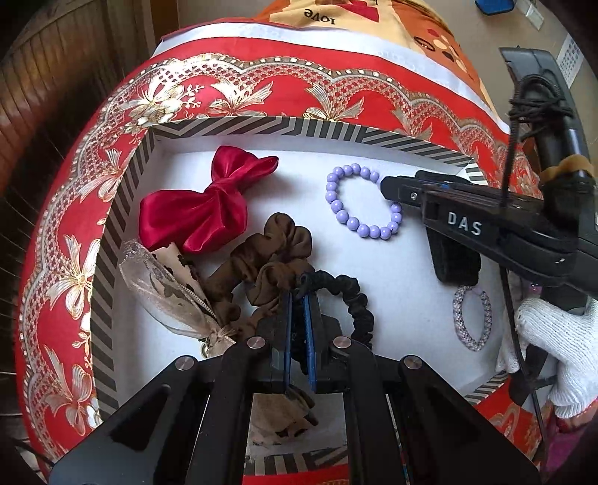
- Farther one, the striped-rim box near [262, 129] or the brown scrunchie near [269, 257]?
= striped-rim box
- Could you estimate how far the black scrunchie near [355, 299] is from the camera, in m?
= 0.138
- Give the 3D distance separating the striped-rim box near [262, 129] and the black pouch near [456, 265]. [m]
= 0.187
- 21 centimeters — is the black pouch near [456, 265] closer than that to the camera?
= yep
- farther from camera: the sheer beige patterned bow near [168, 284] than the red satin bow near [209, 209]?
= nope
